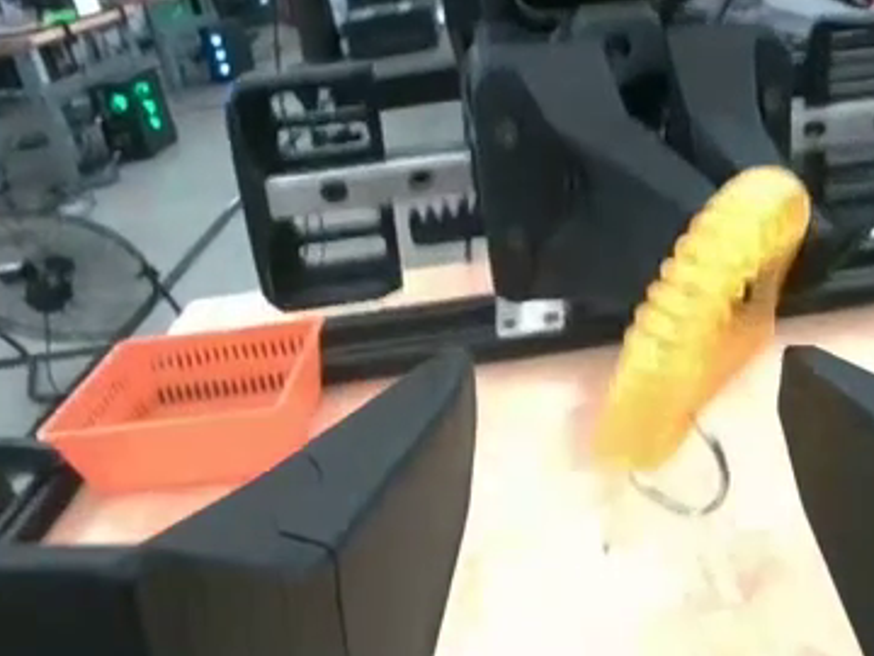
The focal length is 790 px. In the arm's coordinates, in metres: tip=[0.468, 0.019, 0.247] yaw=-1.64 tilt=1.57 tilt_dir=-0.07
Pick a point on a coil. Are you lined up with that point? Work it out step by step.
Coil: pixel (700, 338)
Spot straight below the gripper: (622, 384)
Error right in the picture: about 0.012 m
Error up in the picture: about 0.001 m
Picture right, in the arm's axes = (cos(yaw), sin(yaw)) = (cos(-1.64), sin(-1.64)) = (-0.069, -0.998)
Picture up, in the arm's axes = (-sin(yaw), cos(yaw)) = (0.998, -0.069)
Move = error right * picture right + error up * picture up = 0.012 * (-0.069, -0.998) + 0.001 * (0.998, -0.069) = (0.000, -0.012) m
New position = tip + move = (0.468, 0.019) + (0.000, -0.012) = (0.468, 0.007) m
Distance to move = sqrt(0.000^2 + (-0.012)^2) = 0.012 m
Lined up (within 0.02 m)? 0.012 < 0.02, so yes
